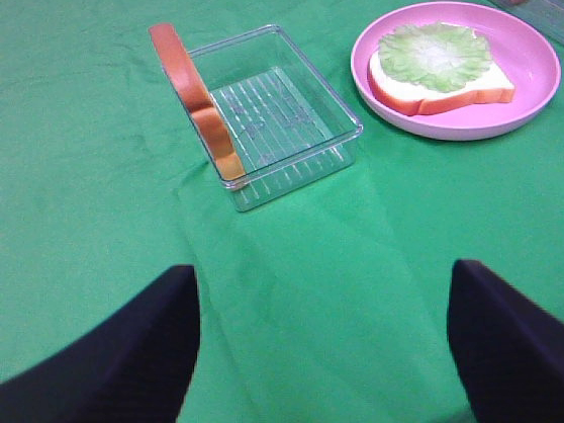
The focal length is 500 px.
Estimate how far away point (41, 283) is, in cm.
40.6
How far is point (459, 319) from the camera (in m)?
0.113
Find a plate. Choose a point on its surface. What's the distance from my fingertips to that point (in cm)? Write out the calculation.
Where the fingertips would meet: pixel (321, 297), depth ~ 12.1 cm
Plate: pixel (522, 52), depth ~ 54.7 cm
Forward = object depth - fingertip depth = 54.7 - 12.1 = 42.6 cm
Right of the fingertips ~ 21.8 cm
Down from the fingertips ~ -15.5 cm
Distance = sqrt(forward**2 + right**2 + down**2) = sqrt(42.6**2 + 21.8**2 + (-15.5)**2) = 50.3 cm
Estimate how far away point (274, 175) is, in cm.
44.3
